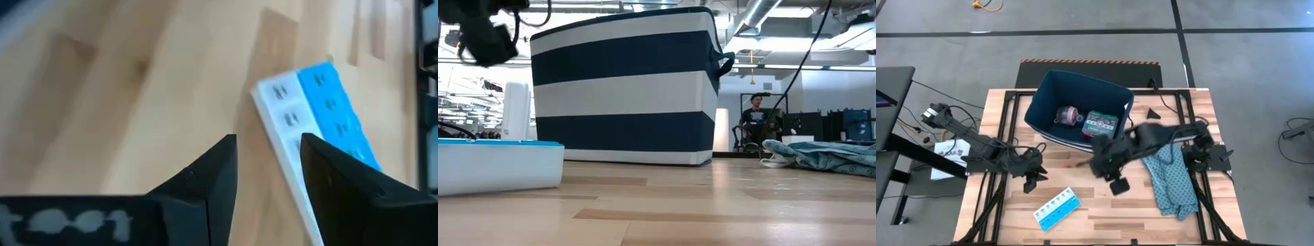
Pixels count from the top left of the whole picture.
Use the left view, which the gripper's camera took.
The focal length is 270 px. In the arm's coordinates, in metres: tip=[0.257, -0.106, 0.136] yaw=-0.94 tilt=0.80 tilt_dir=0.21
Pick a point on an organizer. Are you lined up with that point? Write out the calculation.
Organizer: at (316, 113)
Going straight down, the gripper lands at: (197, 175)
Gap right in the image ≈ 0.102 m
Gap up in the image ≈ 0.057 m
Image right, in the arm's axes = (cos(yaw), sin(yaw)) = (cos(-0.94), sin(-0.94)) = (0.590, -0.808)
Image up, in the arm's axes = (-sin(yaw), cos(yaw)) = (0.808, 0.590)
Move = gap right × image right + gap up × image up = 0.102 × (0.590, -0.808) + 0.057 × (0.808, 0.590) = (0.106, -0.049) m
Goal = tip + move = (0.257, -0.106) + (0.106, -0.049) = (0.363, -0.155) m
Distance to move = √(0.106² + (-0.049)²) = 0.117 m
Lined up (within 0.02 m)? 0.117 ≥ 0.02, so no
